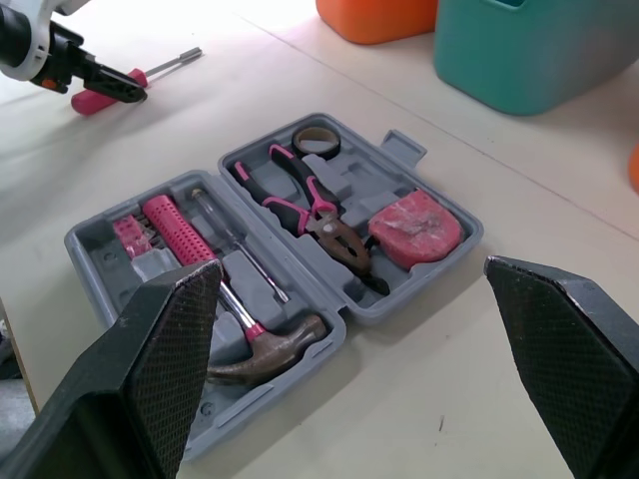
In this image, the depth of the surface at (298, 336) is roughly 23.3 cm.
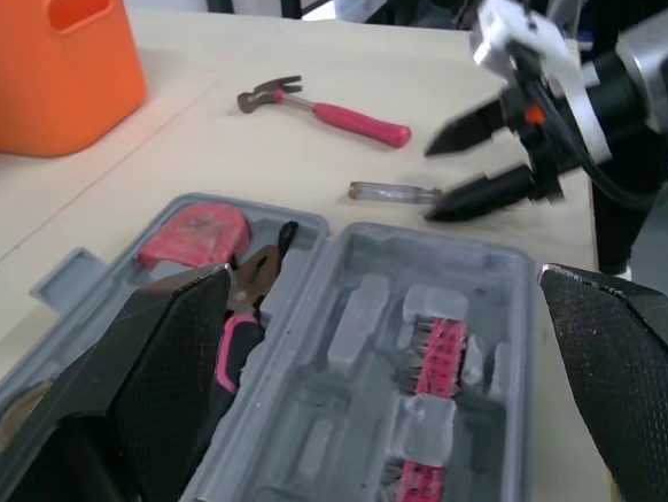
In this image, the depth of the surface at (466, 481) is roughly 19.3 cm.
